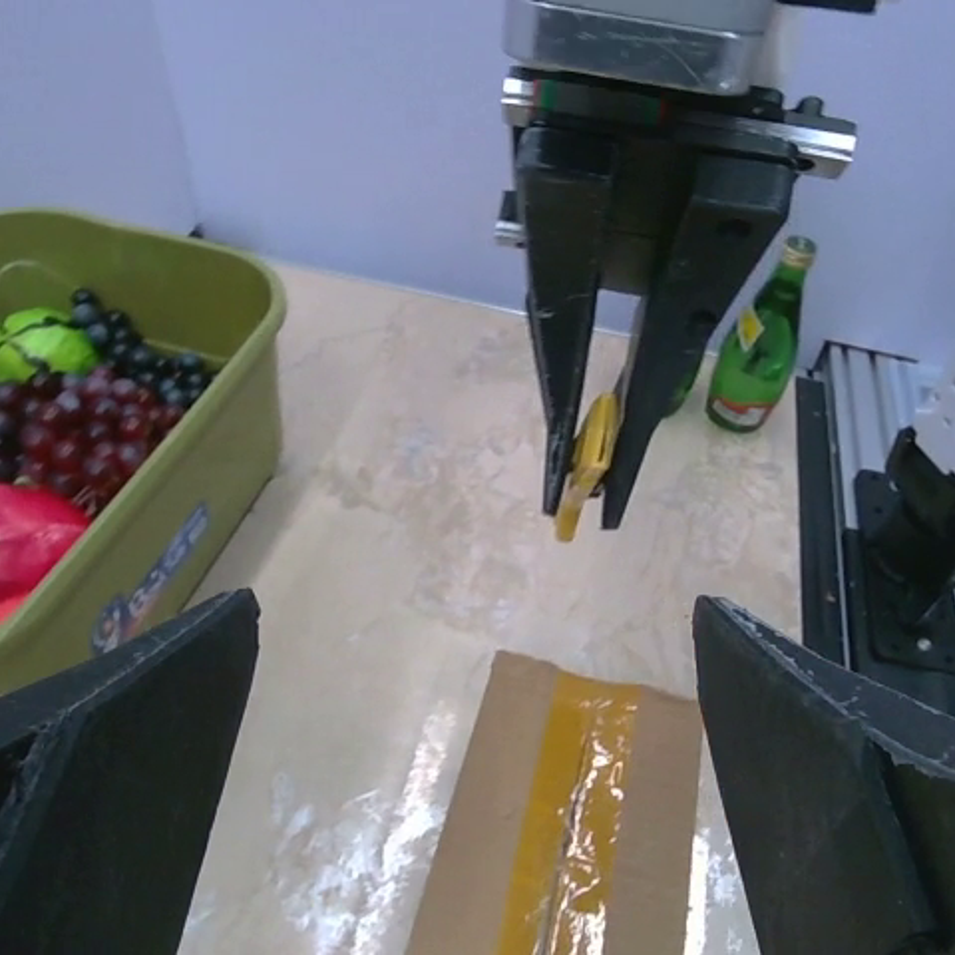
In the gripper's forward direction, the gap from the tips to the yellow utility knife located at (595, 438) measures 8 centimeters.
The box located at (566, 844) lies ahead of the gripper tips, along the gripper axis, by 3 centimeters.
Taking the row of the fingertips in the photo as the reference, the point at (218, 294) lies above it.
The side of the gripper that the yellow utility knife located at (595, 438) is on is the right.
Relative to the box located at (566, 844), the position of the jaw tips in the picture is higher.
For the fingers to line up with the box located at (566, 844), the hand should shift 3 centimeters right.
